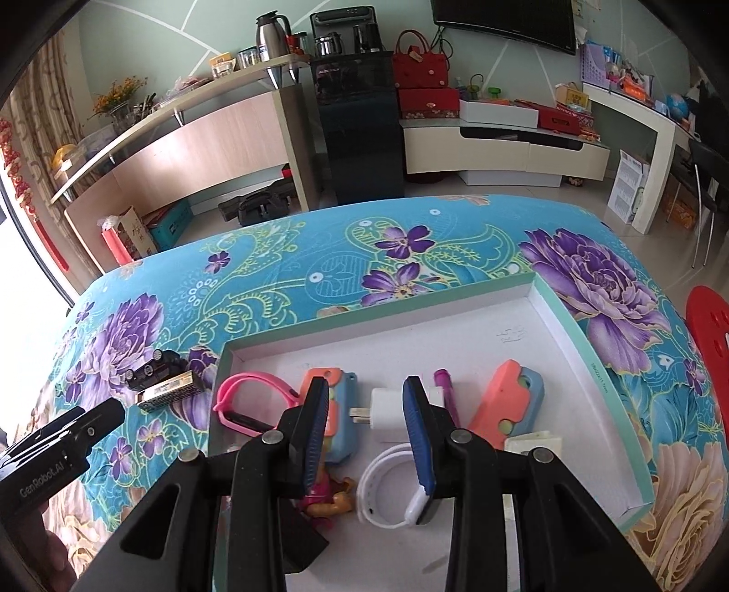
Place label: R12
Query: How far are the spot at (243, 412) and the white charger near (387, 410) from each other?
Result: Estimated: 12.8 cm.
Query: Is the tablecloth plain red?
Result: No, the tablecloth is blue with a floral pattern.
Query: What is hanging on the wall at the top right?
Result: a black flat screen
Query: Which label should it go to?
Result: R12
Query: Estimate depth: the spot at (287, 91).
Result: 72.7 cm or so.
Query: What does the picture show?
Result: A black gripper is held over a shallow box of small colorful items on a table in a home, with shelves and furniture behind.
